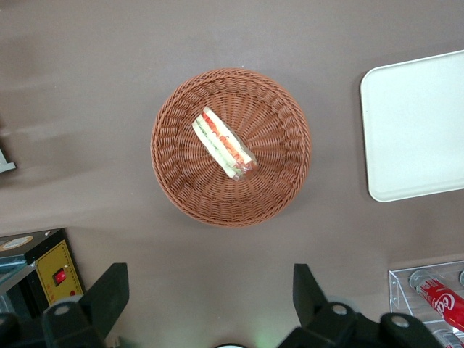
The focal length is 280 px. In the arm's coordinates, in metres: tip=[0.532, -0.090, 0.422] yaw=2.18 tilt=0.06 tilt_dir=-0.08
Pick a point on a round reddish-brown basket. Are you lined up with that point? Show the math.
Round reddish-brown basket: pixel (254, 104)
Spot straight below the gripper: (232, 172)
Gap right in the image ≈ 0.038 m
Gap up in the image ≈ 0.108 m
Image right, in the arm's axes = (cos(yaw), sin(yaw)) = (cos(2.18), sin(2.18)) = (-0.572, 0.820)
Image up, in the arm's axes = (-sin(yaw), cos(yaw)) = (-0.820, -0.572)
Move = gap right * image right + gap up * image up = 0.038 * (-0.572, 0.820) + 0.108 * (-0.820, -0.572) = (-0.110, -0.031) m
New position = tip + move = (0.532, -0.090) + (-0.110, -0.031) = (0.422, -0.121) m
Length of the move = sqrt((-0.110)^2 + (-0.031)^2) = 0.114 m
Lined up (within 0.02 m)? 0.114 >= 0.02, so no
